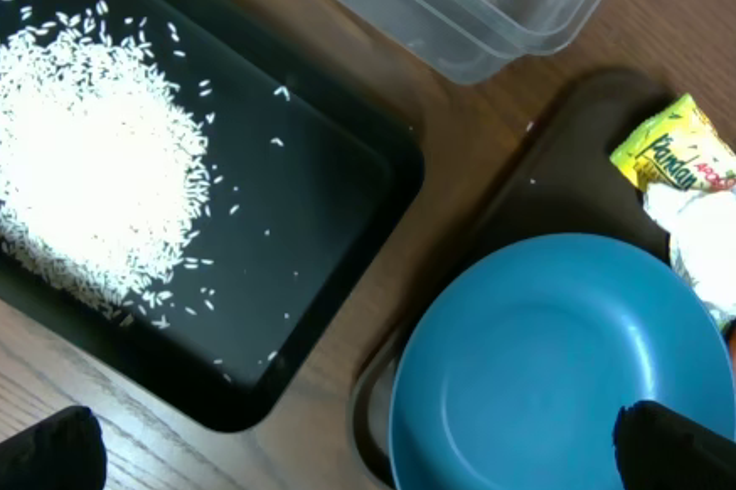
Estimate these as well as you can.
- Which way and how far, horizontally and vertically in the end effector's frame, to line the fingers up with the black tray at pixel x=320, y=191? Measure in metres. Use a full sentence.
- Aligning the claw with the black tray at pixel x=320, y=191 in the gripper's own frame takes 0.021 m left and 0.044 m down.
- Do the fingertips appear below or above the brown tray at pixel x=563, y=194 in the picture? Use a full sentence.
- In the picture, the fingertips are below the brown tray at pixel x=563, y=194.
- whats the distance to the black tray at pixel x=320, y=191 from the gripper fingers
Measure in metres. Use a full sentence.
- Right now, the black tray at pixel x=320, y=191 is 0.239 m from the gripper tips.
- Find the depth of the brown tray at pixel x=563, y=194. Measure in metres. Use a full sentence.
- The estimated depth of the brown tray at pixel x=563, y=194 from the camera is 0.346 m.
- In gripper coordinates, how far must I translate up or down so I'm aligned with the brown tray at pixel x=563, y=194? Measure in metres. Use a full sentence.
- The TCP, moving up or down in gripper coordinates to center on the brown tray at pixel x=563, y=194, needs to go 0.054 m down.
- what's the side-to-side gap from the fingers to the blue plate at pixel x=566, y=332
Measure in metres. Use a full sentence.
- Taken left-right from the claw, the blue plate at pixel x=566, y=332 is located 0.132 m right.
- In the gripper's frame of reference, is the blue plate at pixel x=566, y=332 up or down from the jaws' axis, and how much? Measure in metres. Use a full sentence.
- The up/down offset of the blue plate at pixel x=566, y=332 from the tool axis, in the gripper's frame, is 0.129 m down.
